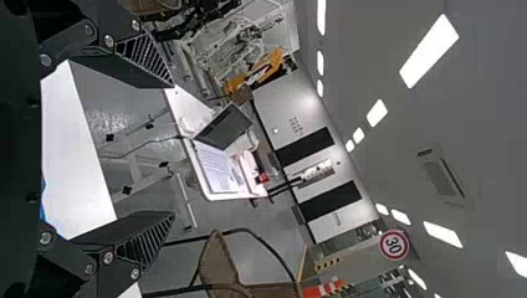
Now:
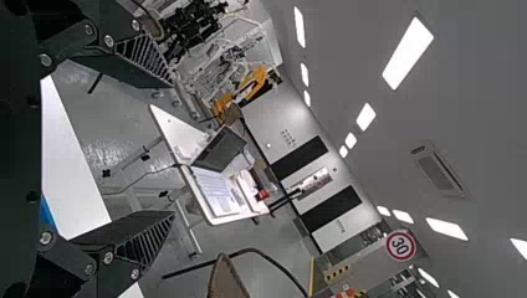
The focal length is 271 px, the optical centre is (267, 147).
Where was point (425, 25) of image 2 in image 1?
[452, 23]
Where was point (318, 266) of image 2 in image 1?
[310, 255]
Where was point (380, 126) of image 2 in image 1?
[391, 124]
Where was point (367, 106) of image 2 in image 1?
[379, 102]
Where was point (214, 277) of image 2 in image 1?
[205, 252]
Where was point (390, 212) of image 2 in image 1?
[389, 212]
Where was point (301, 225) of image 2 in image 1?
[298, 213]
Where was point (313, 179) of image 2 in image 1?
[316, 170]
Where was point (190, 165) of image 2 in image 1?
[193, 139]
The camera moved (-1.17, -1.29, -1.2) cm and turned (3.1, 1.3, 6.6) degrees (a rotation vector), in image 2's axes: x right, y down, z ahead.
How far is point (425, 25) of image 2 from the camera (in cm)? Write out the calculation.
Match in image 1: (452, 23)
Lens distortion: small
Without the rotation = (452, 23) rotated by (-3.1, -1.3, -6.6) degrees = (425, 23)
Parallax in y = 23 − 25 = -2 px, too small to triangulate
Depth ≈ 232.0 cm
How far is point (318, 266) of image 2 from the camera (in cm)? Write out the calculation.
Match in image 1: (310, 255)
Lens distortion: small
Without the rotation = (310, 255) rotated by (-3.1, -1.3, -6.6) degrees = (318, 266)
Parallax in x = 318 − 318 = 0 px, too small to triangulate
Depth ≈ 804.9 cm
